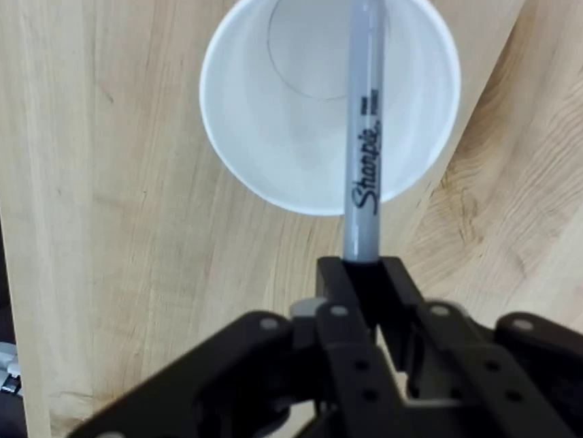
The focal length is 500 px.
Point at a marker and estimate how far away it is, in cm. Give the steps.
Pixel: (366, 144)
Endpoints: (347, 128), (382, 129)
Span in the image = √((382 − 347)² + (129 − 128)²) = 35 px
Physical span ≈ 1.1 cm
Distance = focal length × physical span ÷ span in the image = 500 × 1.1 ÷ 35 = 15.7 cm
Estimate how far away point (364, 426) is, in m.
0.080
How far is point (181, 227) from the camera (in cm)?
34.4
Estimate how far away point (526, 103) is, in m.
0.272
